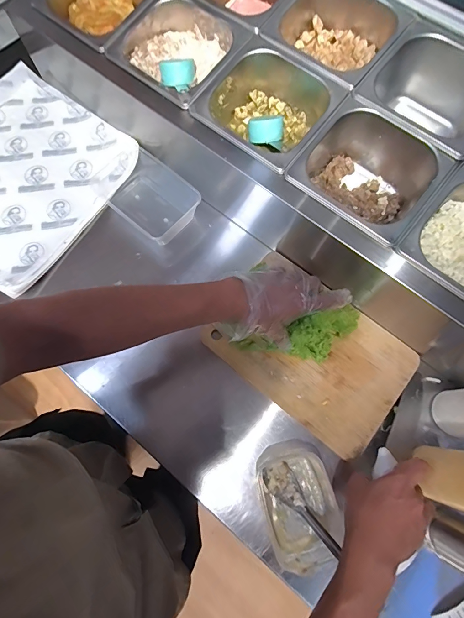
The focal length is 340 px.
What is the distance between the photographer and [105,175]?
0.625 meters

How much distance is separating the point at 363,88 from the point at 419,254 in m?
0.257

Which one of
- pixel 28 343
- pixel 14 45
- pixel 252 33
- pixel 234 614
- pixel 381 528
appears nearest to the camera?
pixel 28 343

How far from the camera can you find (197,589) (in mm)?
1183

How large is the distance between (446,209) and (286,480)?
44.1 cm

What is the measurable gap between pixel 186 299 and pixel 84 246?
0.337m

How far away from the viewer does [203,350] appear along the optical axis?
663 millimetres

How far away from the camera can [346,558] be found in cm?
34.4

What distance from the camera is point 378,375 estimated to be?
1.701 feet

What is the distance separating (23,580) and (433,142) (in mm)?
618

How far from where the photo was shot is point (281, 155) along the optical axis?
0.463m

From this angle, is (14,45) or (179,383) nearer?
(179,383)

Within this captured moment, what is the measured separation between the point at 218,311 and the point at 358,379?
0.276 metres

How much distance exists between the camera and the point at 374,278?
0.546 m

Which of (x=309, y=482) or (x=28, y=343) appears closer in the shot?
(x=28, y=343)

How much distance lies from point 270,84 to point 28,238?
0.486 meters

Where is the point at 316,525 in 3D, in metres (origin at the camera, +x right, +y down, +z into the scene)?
(0.111, 0.283, 0.440)

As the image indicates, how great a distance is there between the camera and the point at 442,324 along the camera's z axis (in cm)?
52.2

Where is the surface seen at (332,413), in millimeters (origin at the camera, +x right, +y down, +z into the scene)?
(152, 158, 509)

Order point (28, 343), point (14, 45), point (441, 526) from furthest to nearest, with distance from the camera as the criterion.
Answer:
point (14, 45) → point (441, 526) → point (28, 343)

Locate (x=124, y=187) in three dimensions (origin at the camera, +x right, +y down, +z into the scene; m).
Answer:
(-0.200, -0.227, 0.627)

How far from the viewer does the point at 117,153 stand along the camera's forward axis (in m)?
0.632

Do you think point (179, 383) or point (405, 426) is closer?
point (405, 426)
